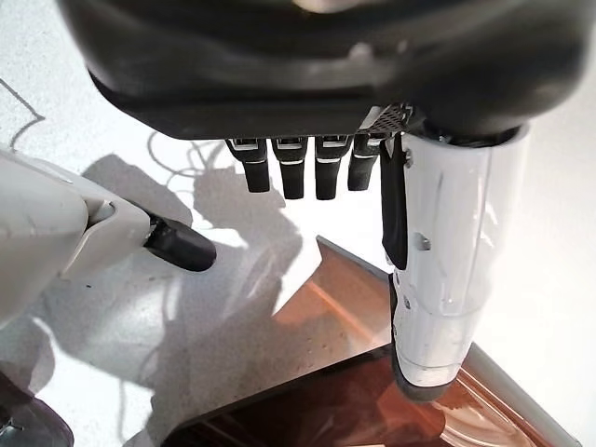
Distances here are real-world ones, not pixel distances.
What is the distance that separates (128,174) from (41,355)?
283 millimetres

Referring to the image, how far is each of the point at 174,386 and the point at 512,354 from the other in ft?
2.44

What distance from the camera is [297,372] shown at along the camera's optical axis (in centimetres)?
54.2

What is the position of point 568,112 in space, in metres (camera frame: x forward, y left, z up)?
(0.817, -0.721, 0.294)

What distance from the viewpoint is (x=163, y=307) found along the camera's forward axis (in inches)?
18.71

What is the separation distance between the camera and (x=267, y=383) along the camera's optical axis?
523mm

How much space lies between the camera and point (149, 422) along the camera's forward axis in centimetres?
46.3

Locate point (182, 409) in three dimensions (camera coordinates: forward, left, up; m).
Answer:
(0.478, 0.195, -0.301)

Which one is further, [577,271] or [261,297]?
[577,271]

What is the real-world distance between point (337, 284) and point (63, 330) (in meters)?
0.43

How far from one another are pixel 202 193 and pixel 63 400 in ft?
1.18

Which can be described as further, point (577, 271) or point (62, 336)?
point (577, 271)

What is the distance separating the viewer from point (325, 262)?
0.57 meters

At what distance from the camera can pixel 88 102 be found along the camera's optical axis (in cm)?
45.2

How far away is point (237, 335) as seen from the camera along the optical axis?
0.51 m

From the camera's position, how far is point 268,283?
0.53 meters

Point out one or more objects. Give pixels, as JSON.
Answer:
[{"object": "brown basket", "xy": [372, 391]}]
